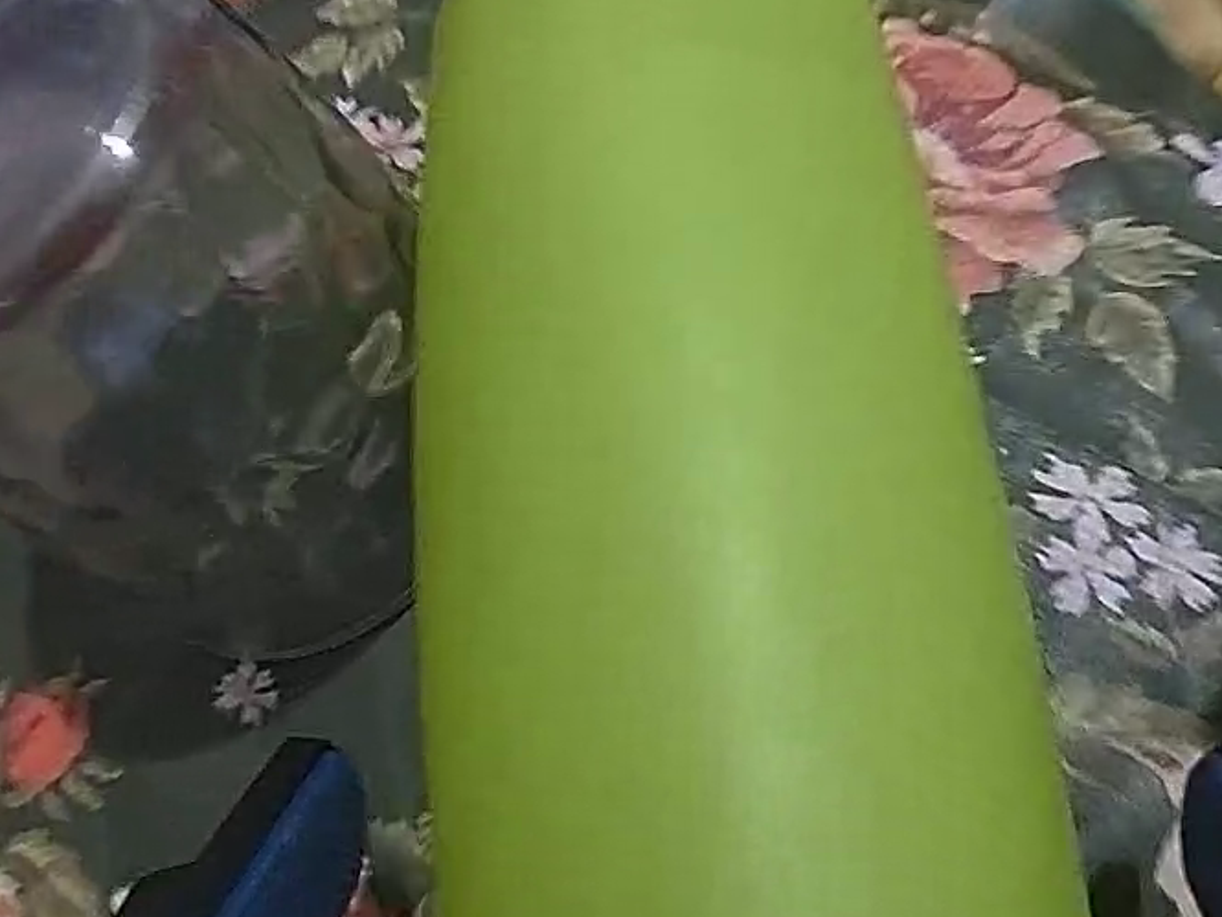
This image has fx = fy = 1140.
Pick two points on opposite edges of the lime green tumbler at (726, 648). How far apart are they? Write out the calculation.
Real span ≈ 5.4 cm
Edge pixels: (422, 688), (1029, 609)
Span in pixels = sqrt((1029 - 422)^2 + (688 - 609)^2) = 612 px
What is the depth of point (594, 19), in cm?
11.2
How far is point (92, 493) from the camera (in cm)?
10.6
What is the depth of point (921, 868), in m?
0.081
